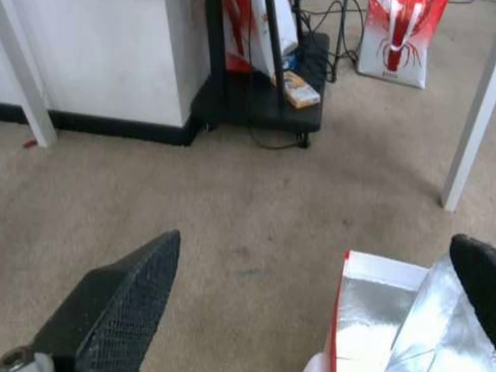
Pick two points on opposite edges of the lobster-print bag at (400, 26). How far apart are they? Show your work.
Physical span ≈ 25.7 cm
Edges: (366, 18), (433, 34)
Span in pixels = sqrt((433 - 366)^2 + (34 - 18)^2) = 69 px
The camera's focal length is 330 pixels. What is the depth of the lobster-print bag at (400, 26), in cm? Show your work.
Distance = focal length * physical span / span in pixels = 330 * 25.7 / 69 = 122.9 cm
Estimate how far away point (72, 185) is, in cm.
88.0
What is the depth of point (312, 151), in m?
1.035
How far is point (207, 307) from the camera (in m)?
0.671
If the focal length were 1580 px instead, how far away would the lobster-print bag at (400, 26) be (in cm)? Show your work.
Distance = focal length * physical span / span in pixels = 1580 * 25.7 / 69 = 588.5 cm
